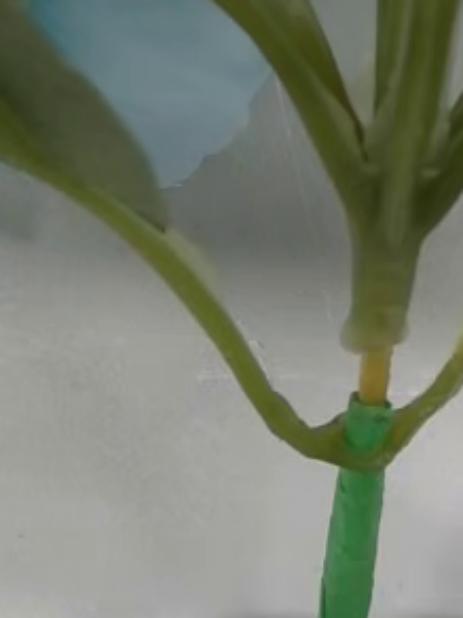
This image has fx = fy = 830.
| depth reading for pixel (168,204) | 4 inches. |
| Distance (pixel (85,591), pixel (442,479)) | 2 inches. |
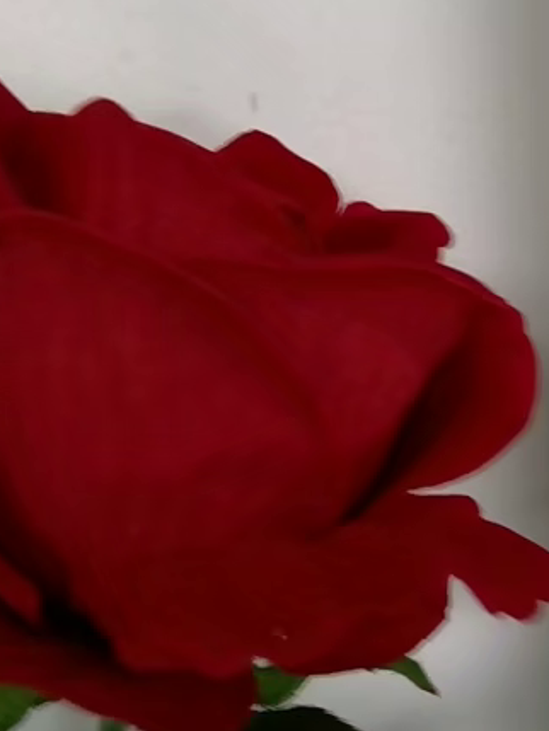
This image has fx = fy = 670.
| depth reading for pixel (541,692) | 6 inches. |
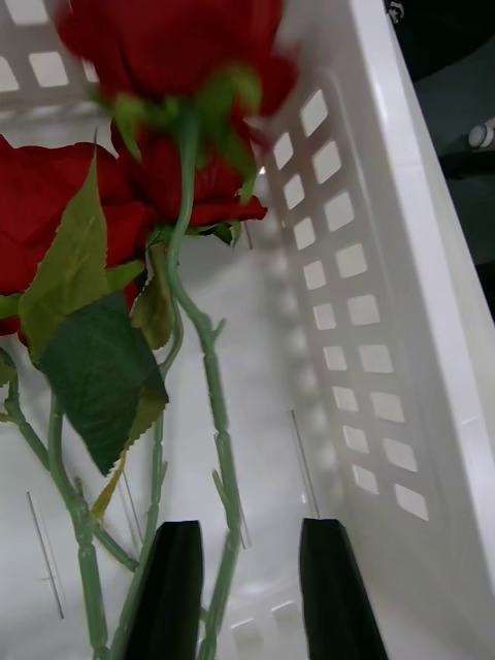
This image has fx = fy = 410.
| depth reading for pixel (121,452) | 4 inches. |
